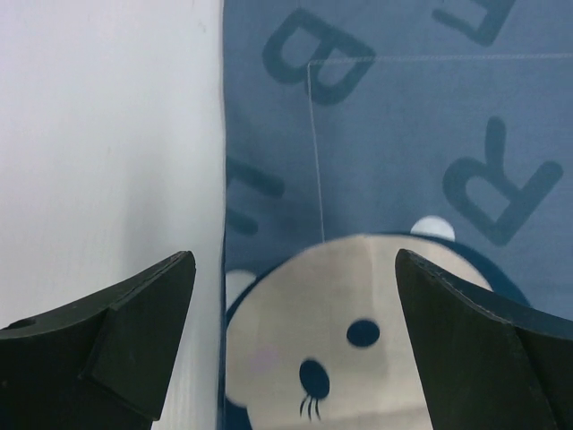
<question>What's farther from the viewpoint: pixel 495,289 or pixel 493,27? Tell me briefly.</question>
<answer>The more distant is pixel 493,27.</answer>
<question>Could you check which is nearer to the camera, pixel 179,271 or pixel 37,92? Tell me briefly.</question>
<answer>Pixel 179,271 is nearer.</answer>
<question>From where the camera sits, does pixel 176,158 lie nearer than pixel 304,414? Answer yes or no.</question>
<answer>No.</answer>
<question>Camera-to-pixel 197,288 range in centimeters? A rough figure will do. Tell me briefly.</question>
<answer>It's 17 cm away.</answer>
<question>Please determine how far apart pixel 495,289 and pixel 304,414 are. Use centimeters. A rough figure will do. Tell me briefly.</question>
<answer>Looks like 11 cm.</answer>
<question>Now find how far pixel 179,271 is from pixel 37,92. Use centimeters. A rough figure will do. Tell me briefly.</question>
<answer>The distance is about 14 cm.</answer>
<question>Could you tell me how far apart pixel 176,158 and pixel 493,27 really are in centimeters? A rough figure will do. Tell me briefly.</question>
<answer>Estimated: 19 cm.</answer>
